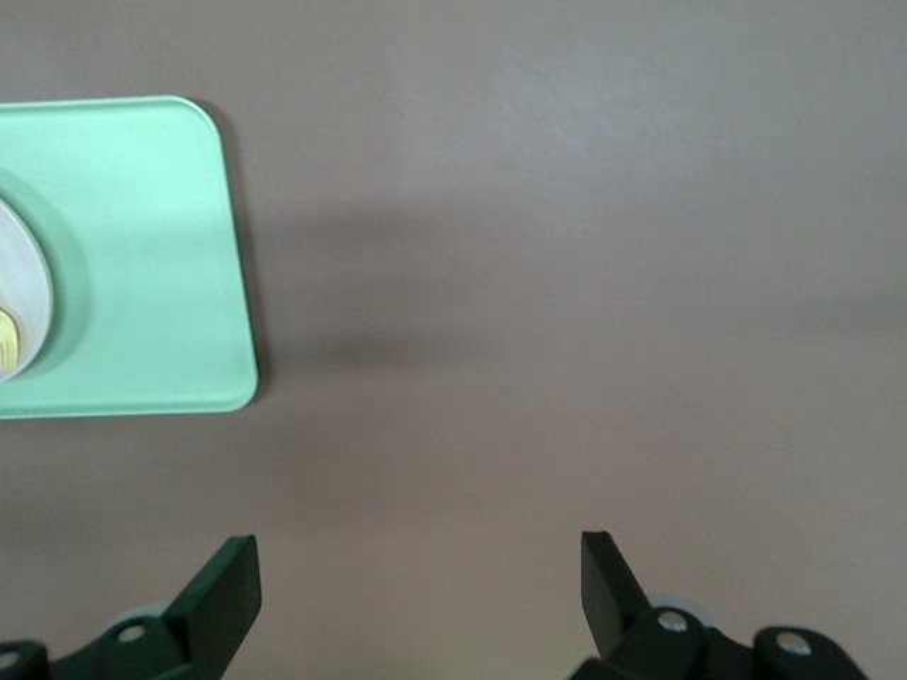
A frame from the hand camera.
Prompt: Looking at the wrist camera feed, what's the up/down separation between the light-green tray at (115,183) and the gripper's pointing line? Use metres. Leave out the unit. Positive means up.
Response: +0.156

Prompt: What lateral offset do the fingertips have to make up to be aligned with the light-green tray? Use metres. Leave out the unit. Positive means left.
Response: +0.267

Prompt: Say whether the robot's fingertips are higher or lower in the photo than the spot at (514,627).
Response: higher

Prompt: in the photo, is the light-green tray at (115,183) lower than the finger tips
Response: no

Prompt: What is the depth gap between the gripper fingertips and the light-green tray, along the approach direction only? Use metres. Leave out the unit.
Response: 0.306

